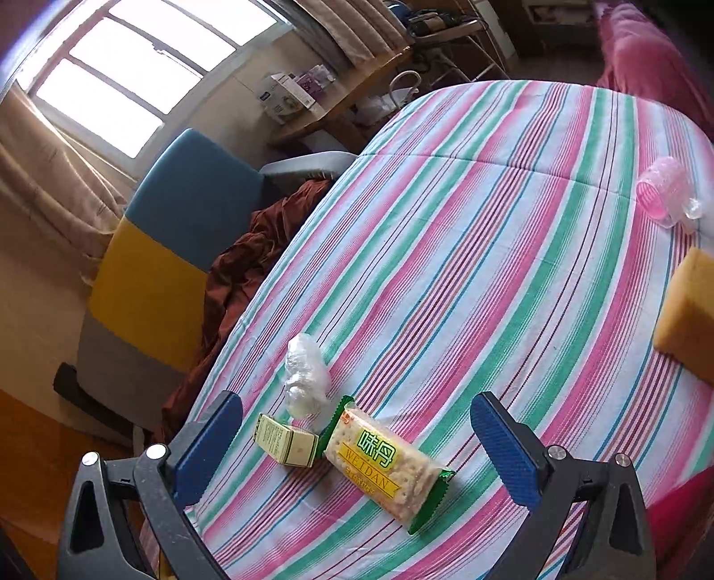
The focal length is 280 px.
Measured from the camera, the green-edged cracker packet at <386, 464> is 15.9 centimetres away.
Measured from the camera, the surface at <353, 301> is 27.6 centimetres away.
Seen from the camera, the surface at <284, 191> lies at a depth of 75.9 centimetres.
The range from the camera to the small yellow-green carton at <288, 442> is 19.4 centimetres.
Between the surface at <477, 232> and the surface at <186, 190>, the more distant from the lens is the surface at <186, 190>.
The distance from the small yellow-green carton at <288, 442> to the green-edged cracker packet at <386, 464> is 8.1 centimetres.
